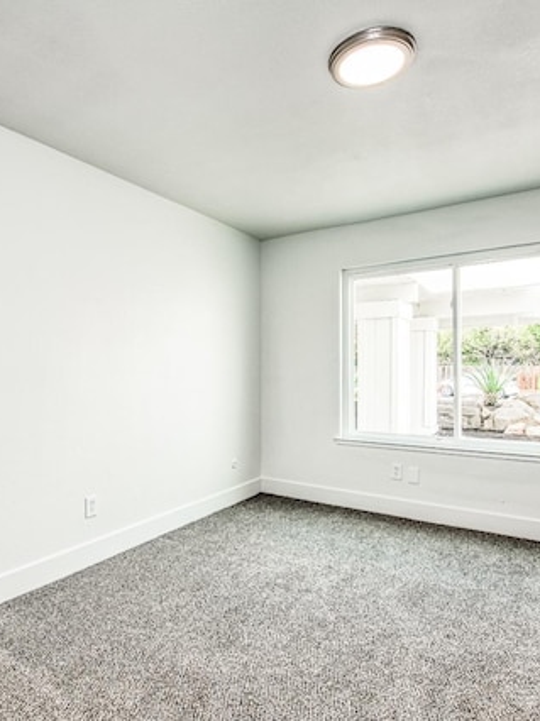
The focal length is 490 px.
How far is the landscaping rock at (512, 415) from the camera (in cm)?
350.8
